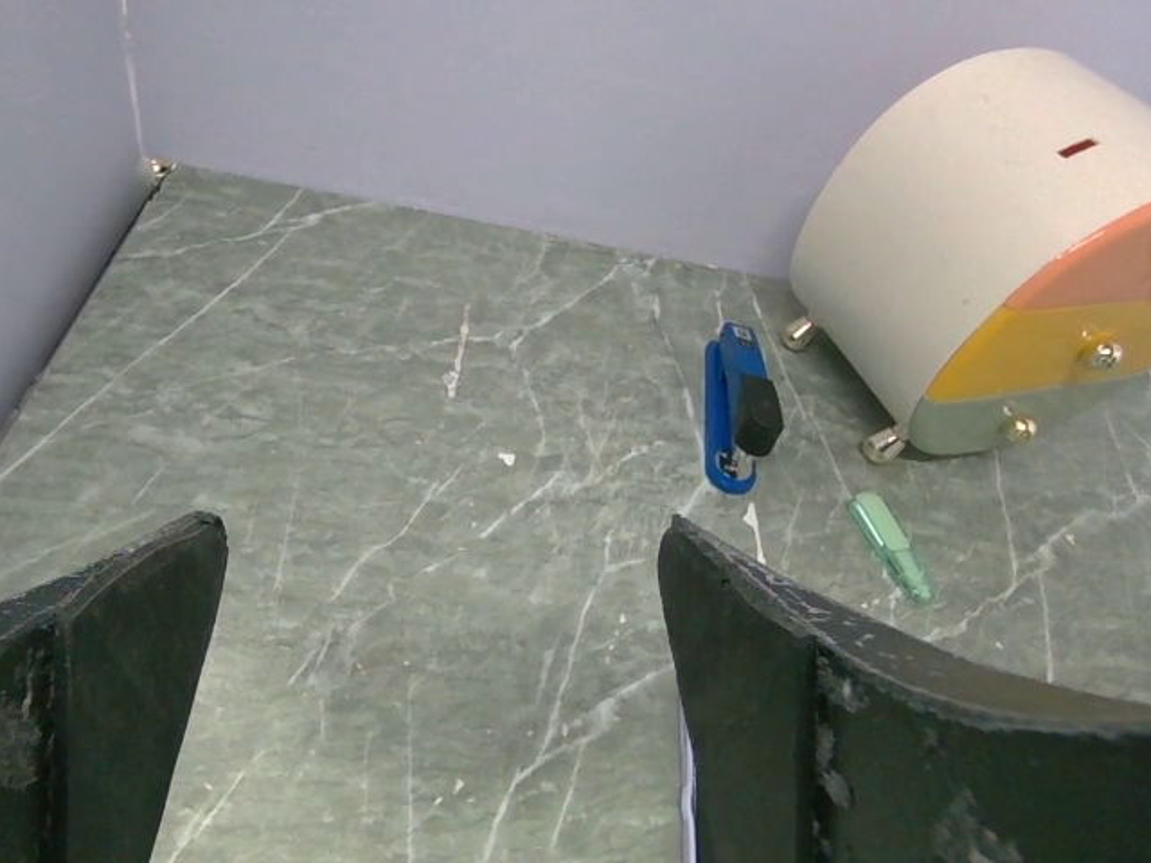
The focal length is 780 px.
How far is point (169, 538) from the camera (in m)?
0.124
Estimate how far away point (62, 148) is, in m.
0.558
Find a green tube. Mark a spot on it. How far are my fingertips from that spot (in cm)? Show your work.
Where the fingertips would meet: at (439, 527), depth: about 14.9 cm
Green tube: at (883, 531), depth: about 54.6 cm
Forward = object depth - fingertip depth = 54.6 - 14.9 = 39.7 cm
Right of the fingertips: about 29.8 cm
Down from the fingertips: about 5.0 cm
Straight-line distance = sqrt(forward^2 + right^2 + down^2) = sqrt(39.7^2 + 29.8^2 + 5.0^2) = 49.9 cm
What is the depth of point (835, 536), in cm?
55.1
